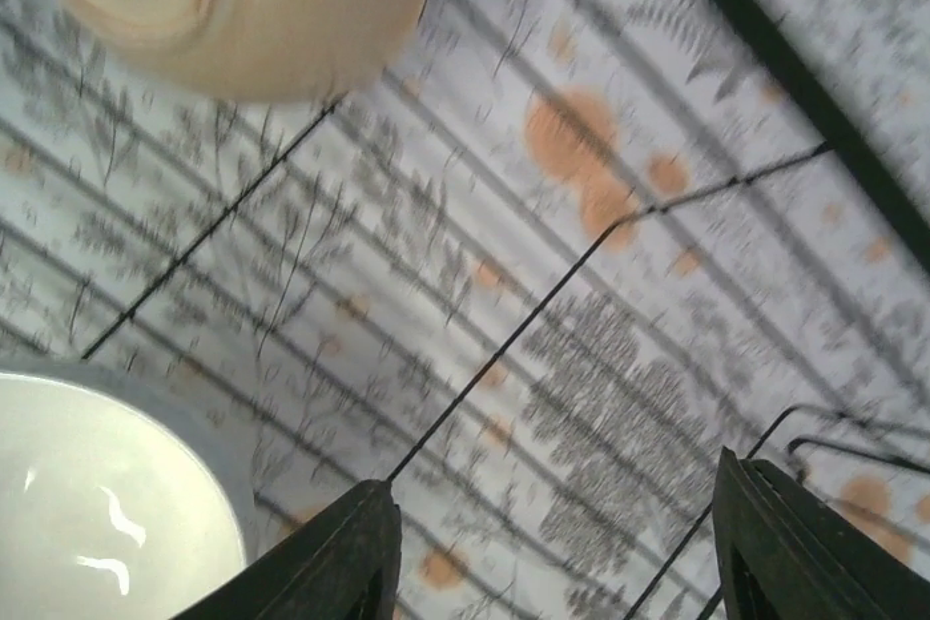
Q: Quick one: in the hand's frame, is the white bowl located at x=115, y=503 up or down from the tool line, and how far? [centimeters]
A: 9.2 cm down
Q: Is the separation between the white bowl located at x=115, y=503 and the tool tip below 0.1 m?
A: No
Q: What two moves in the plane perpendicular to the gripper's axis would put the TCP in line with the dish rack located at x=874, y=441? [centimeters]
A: 19.3 cm to the right / 14.9 cm down
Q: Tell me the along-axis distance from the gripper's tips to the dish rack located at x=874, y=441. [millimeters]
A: 209 mm
